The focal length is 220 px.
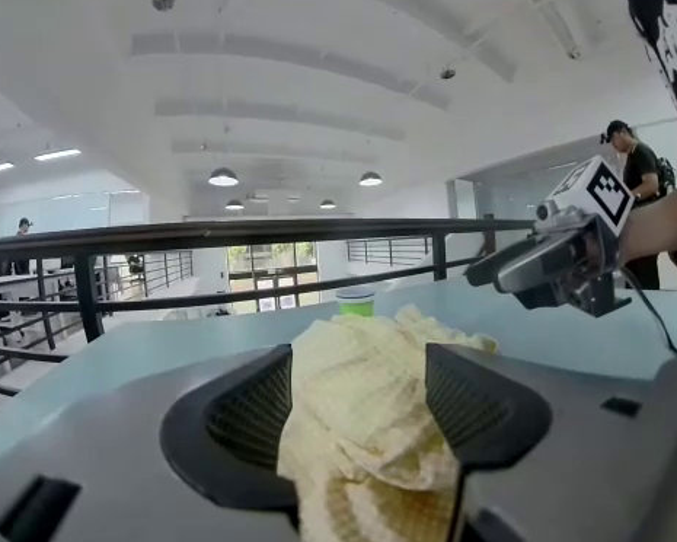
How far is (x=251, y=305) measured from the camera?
7.586 metres

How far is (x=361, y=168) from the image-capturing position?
627.6 centimetres

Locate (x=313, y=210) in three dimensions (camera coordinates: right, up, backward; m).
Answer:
(-0.778, 1.836, -6.515)

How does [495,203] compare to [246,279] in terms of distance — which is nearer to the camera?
[495,203]

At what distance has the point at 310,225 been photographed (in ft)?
2.395

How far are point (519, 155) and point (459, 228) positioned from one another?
3.354m

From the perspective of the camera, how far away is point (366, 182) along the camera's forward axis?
4692mm

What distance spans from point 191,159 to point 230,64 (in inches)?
128.10

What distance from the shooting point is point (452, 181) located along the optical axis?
14.211ft

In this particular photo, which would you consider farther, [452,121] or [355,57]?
[452,121]

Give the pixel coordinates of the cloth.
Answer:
[364,480]

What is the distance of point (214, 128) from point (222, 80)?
4.653ft

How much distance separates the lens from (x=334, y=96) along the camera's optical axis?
3.383 m

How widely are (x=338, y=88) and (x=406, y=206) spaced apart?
3471 mm

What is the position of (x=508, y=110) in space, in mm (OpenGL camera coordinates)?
(2933, 2723, -2489)

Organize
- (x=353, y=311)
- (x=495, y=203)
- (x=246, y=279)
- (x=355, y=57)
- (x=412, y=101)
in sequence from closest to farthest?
(x=353, y=311) → (x=355, y=57) → (x=412, y=101) → (x=495, y=203) → (x=246, y=279)

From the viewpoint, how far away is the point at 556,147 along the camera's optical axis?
2.092 meters

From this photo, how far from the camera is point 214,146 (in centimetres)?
441.8
